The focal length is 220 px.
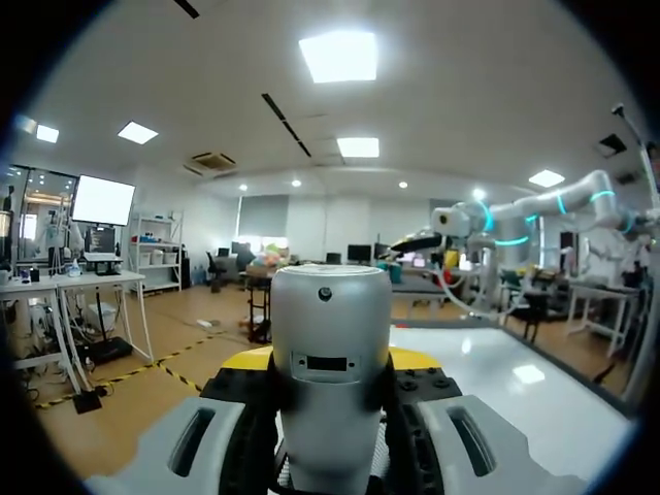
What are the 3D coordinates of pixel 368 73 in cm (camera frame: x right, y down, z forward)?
(30.3, -164.4, 145.5)

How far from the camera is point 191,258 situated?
171.56 inches

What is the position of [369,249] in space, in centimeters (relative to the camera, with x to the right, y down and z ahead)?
(76.1, -13.6, 478.7)

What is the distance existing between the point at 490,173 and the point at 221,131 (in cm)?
461.1

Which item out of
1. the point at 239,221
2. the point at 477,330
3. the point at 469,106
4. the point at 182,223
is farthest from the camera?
the point at 239,221

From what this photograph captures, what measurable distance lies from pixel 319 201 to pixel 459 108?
3777mm

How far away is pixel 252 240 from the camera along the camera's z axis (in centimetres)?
516.6

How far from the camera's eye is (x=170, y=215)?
3709 mm

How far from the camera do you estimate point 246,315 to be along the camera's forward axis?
116.28 inches

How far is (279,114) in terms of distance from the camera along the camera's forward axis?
7.357 ft

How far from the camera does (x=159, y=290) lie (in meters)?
3.38

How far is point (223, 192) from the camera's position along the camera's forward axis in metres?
4.91

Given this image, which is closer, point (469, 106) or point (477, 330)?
point (477, 330)

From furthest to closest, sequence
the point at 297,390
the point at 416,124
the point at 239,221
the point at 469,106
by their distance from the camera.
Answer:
the point at 239,221 > the point at 416,124 > the point at 469,106 > the point at 297,390

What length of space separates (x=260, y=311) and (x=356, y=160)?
2.94m

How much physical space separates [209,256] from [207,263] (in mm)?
252

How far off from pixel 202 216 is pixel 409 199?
5.06m

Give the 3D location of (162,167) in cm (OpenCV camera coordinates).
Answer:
(-363.6, -184.8, 325.3)

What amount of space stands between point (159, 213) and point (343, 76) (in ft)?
14.03

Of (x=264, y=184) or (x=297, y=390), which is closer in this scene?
(x=297, y=390)

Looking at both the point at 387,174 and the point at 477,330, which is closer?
the point at 477,330

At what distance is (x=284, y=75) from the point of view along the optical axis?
154.9 centimetres

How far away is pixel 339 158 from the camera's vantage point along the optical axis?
3.57 m
